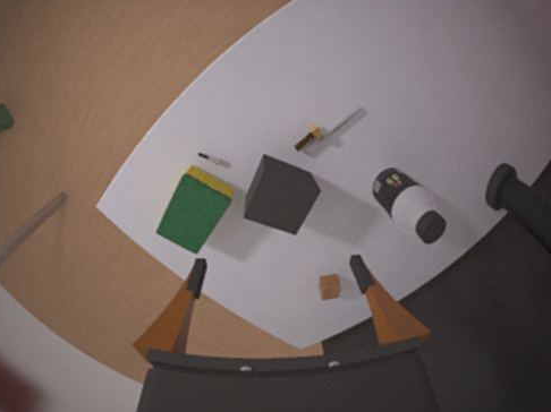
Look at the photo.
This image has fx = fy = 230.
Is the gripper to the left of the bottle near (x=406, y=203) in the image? Yes
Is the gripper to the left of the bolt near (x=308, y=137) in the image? Yes
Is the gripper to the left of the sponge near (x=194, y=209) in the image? No
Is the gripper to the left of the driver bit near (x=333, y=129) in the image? Yes
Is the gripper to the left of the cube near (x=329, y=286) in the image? Yes
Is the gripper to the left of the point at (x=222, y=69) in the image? No
